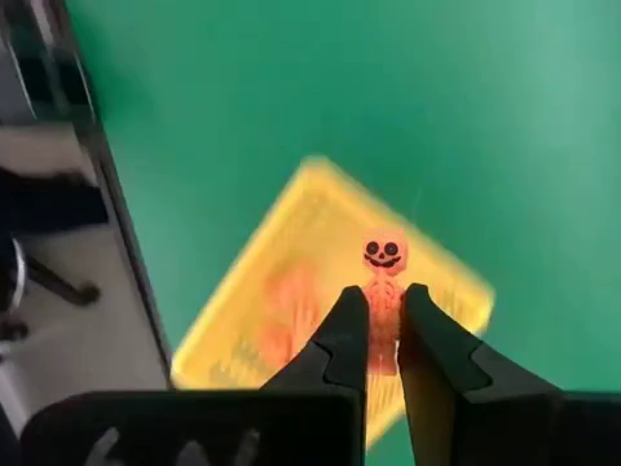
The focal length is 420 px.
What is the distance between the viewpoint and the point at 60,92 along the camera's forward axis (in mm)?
270

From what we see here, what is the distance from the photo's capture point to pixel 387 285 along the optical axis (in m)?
0.101

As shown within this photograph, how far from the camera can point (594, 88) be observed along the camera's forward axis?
199mm

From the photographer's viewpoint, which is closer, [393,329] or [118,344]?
[393,329]

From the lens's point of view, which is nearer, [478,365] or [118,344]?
[478,365]

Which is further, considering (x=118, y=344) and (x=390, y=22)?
(x=118, y=344)

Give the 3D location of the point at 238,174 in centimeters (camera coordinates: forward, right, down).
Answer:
(27.0, -4.5, -3.7)

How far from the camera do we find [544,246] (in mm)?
216

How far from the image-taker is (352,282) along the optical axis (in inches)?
9.87

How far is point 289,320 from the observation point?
0.879 feet

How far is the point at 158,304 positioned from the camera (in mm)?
302

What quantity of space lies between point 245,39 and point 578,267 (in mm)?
229

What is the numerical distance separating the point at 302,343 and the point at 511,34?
0.211 meters

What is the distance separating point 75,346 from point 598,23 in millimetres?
1534

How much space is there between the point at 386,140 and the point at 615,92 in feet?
0.383

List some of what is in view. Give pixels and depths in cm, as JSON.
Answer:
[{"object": "orange skeleton figurine", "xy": [381, 266], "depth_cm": 10.1}]

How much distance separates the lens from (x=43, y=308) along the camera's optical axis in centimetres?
137.6

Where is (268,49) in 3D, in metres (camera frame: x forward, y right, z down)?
(0.251, -0.024, -0.108)
